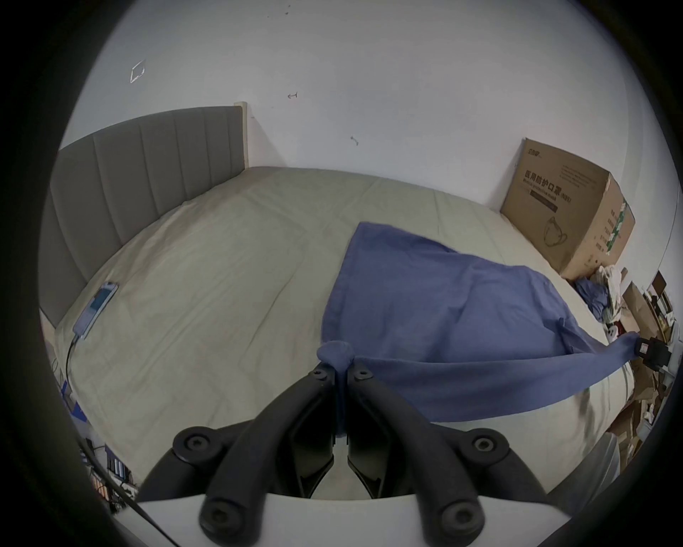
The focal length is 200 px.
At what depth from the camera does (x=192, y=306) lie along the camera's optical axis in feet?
0.837

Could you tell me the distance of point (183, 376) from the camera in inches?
6.87

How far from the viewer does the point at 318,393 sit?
2.89 inches

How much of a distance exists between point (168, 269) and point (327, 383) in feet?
1.352

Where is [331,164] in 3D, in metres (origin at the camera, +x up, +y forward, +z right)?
(0.575, 0.955, -0.058)

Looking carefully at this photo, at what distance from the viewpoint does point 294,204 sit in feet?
1.809

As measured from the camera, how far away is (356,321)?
0.272 m

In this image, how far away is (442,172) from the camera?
35.24 inches

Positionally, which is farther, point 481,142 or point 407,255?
point 481,142

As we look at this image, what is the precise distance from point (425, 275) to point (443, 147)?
0.870 metres

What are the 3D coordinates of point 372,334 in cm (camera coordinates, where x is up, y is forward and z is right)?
(-8.0, 25.7, 4.1)

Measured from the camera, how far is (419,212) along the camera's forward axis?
2.025 ft

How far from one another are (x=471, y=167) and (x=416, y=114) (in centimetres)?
40.8

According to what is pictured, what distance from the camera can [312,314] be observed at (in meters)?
0.275

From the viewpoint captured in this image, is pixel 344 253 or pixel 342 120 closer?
pixel 344 253

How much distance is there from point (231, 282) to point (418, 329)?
300mm

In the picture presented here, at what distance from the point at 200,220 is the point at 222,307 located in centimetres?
34.1

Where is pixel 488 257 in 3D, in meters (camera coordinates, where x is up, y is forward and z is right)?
(0.047, 0.461, 0.405)

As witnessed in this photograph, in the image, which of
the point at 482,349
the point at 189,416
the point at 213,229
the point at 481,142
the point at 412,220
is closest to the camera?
the point at 189,416

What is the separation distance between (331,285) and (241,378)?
192 mm

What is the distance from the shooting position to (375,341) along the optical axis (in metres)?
0.247

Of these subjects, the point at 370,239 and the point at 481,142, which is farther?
the point at 481,142

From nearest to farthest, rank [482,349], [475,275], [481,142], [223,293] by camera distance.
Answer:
[482,349] < [223,293] < [475,275] < [481,142]
